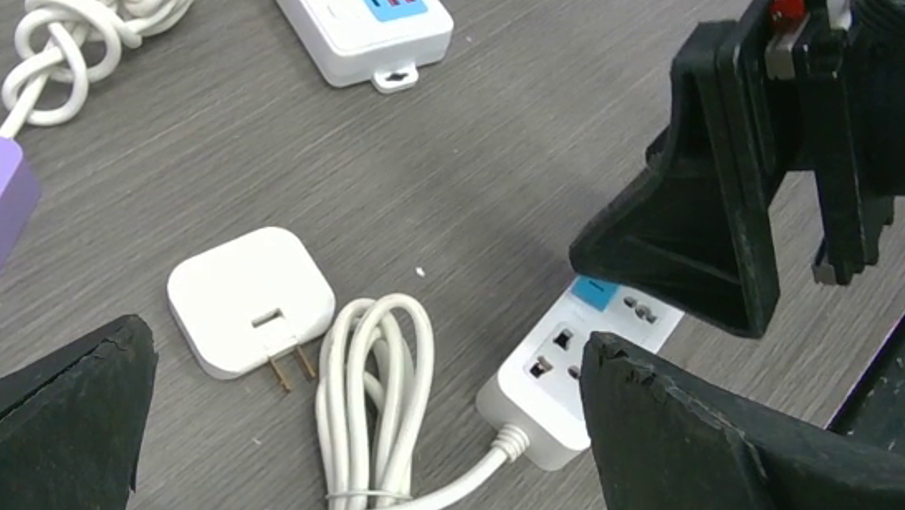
Is the width of the white adapter plug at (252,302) under 4 cm? True or false?
=> false
If the camera stays put, does the white adapter plug need to go right or left to end up horizontally centred?
=> right
